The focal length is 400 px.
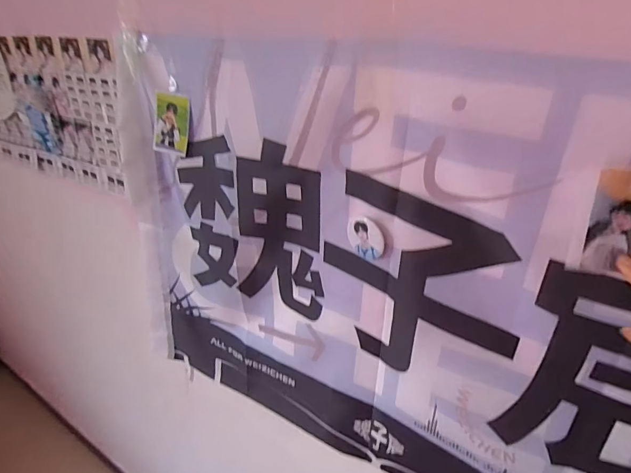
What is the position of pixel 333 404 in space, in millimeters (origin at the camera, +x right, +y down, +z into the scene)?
(29, 278, 664)

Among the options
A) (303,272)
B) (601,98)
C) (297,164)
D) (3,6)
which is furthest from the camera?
(3,6)

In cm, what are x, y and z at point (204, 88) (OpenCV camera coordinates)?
(-15.5, -20.6, 56.3)

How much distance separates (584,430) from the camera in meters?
0.439

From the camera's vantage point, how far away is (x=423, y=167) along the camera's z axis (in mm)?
433

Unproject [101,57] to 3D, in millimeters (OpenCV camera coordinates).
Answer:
(-356, -297, 675)

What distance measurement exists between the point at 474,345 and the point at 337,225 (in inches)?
8.74

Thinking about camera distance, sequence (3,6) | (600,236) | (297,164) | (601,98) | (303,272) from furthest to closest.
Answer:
(3,6) > (303,272) > (297,164) > (600,236) > (601,98)

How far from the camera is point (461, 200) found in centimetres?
42.1

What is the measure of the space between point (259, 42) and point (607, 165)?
16.13 inches

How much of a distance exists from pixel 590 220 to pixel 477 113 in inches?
5.55

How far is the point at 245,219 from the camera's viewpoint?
59.4 cm

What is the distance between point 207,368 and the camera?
82.7cm

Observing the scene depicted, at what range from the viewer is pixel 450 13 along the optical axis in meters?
0.373

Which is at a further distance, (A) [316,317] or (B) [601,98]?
(A) [316,317]

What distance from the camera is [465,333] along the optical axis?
474 millimetres

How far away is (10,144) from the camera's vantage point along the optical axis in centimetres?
99.0

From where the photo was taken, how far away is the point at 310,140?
1.629 ft

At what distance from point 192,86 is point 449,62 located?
36.1 centimetres

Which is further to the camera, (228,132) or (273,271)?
(273,271)

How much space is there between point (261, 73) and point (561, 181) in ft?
1.210

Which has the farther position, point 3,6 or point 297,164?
point 3,6

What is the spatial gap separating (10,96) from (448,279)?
1.023 meters
